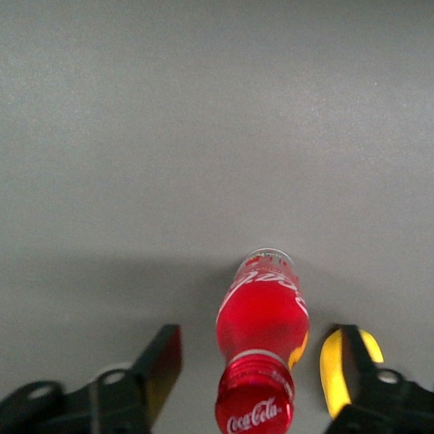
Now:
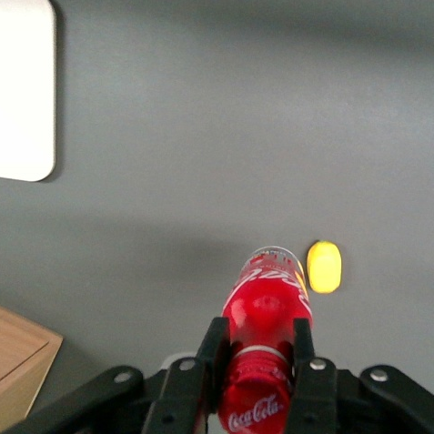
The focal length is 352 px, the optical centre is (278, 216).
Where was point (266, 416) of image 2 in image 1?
moved
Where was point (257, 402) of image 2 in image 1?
moved
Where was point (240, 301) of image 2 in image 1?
moved
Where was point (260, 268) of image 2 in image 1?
moved
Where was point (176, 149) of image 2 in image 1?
[75, 171]
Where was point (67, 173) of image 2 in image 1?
out of view
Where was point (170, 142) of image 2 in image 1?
[64, 158]
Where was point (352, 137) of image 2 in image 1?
[388, 138]
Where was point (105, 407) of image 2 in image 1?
on the gripper
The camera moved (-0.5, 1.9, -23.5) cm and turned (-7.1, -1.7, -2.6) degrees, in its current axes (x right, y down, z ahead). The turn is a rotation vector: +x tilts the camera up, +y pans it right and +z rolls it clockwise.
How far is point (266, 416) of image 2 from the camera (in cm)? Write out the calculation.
Same point in image 1: it moved, so can't triangulate
Depth by eye ≈ 11.3 cm
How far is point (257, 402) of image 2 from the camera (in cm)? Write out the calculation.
Same point in image 1: it moved, so can't triangulate
Depth by eye ≈ 11.3 cm
